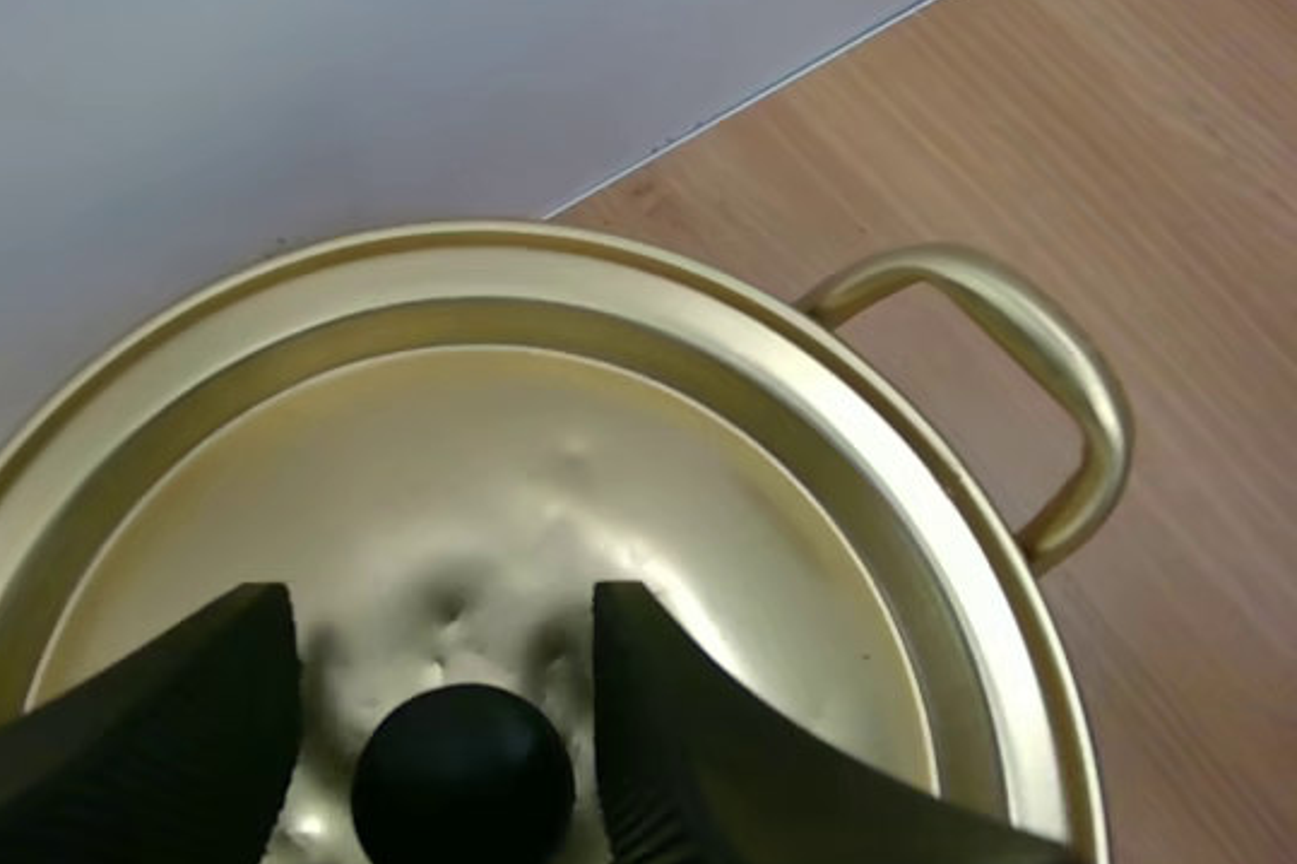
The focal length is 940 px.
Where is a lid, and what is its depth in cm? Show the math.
Pixel: (434, 427)
Endpoints: (9, 444), (1092, 770)
Size in pixels = √((1092 − 9)² + (770 − 444)²) = 1131 px
True size ≈ 16.5 cm
Distance = focal length × true size ÷ size in pixels = 940 × 16.5 ÷ 1131 = 13.7 cm
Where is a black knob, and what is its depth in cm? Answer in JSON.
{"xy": [434, 829], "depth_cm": 11.0}
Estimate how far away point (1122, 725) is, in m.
0.20
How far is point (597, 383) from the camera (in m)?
0.15
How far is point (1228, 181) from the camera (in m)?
0.25
